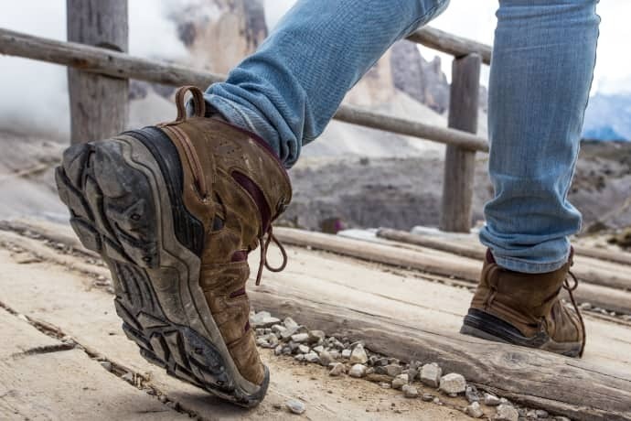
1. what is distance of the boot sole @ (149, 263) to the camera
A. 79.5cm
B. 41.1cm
A
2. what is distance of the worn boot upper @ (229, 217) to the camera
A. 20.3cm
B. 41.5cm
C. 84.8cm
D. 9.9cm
C
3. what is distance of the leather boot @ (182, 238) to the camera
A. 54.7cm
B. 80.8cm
B
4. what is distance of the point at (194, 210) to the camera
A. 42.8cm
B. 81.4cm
B
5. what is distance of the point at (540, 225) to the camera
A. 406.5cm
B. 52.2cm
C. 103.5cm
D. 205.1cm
C
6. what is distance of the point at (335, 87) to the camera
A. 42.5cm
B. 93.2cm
B
